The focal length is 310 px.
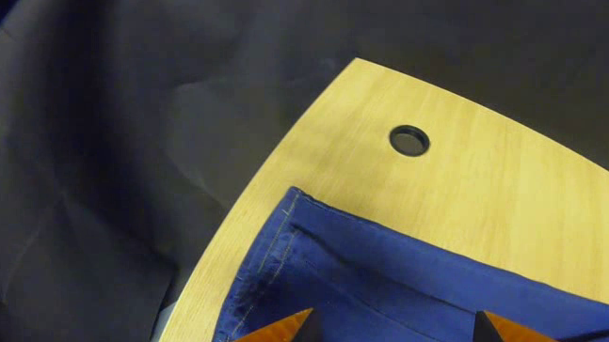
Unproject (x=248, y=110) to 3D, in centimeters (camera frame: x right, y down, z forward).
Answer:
(-10.5, -12.3, 53.4)

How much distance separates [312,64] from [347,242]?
1.084 ft

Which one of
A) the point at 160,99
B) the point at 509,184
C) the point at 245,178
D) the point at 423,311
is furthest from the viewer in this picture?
the point at 245,178

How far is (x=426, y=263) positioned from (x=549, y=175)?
0.818ft

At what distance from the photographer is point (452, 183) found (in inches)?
12.02

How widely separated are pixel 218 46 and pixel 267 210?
1.059 feet

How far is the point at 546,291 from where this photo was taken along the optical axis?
0.707 feet

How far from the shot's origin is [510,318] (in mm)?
206

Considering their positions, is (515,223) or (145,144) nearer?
(515,223)

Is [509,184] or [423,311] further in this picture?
[509,184]

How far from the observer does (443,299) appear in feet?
0.74

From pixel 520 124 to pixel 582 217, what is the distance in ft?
0.63

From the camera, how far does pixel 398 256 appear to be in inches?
10.01

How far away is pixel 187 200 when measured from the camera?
2.340 ft

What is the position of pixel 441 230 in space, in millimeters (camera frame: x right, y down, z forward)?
(135, 68, 271)

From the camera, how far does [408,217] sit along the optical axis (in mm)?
281

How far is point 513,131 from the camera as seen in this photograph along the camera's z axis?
0.36m

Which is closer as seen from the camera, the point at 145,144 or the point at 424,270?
the point at 424,270

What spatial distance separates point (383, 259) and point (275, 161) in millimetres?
159

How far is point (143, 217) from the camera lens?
61.7cm

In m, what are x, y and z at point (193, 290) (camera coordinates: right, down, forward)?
(-0.112, 0.119, 0.249)

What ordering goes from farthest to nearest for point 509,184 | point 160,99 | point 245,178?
point 245,178
point 160,99
point 509,184

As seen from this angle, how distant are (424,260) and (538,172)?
23.6 centimetres
